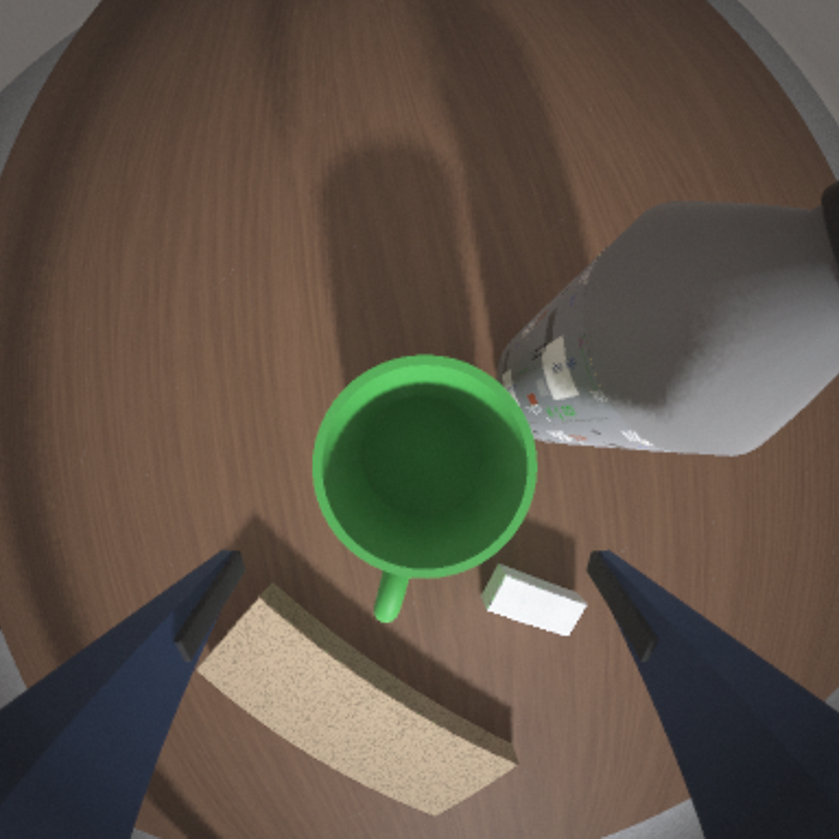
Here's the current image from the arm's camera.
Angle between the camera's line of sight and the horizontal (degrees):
88
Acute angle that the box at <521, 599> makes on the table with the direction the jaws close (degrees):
25
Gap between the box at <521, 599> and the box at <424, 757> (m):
0.072
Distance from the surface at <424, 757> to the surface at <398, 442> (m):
0.192
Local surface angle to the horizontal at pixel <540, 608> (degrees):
0
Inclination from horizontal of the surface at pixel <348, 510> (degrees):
87
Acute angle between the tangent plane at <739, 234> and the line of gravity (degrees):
28
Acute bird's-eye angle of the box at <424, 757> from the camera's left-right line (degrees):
41
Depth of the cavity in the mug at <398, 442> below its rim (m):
0.066
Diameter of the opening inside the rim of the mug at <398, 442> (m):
0.067
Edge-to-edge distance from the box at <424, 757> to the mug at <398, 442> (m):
0.050
